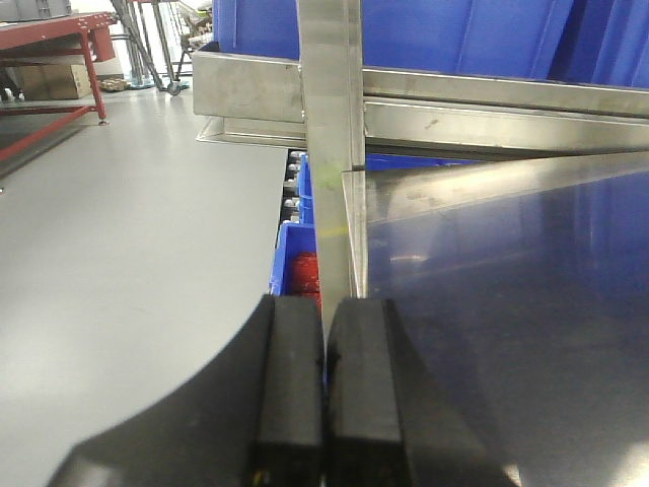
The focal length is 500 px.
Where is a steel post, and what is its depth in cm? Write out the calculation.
Location: (330, 152)
Endpoints: (310, 165), (364, 163)
Apparent size = √((364 - 310)² + (165 - 163)²) = 54 px
Actual size ≈ 6.1 cm
Distance from the camera = focal length · actual size / apparent size = 500 · 6.1 / 54 = 56.5 cm
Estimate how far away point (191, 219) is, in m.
2.19
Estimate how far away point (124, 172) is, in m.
2.58
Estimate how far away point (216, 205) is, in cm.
232.2
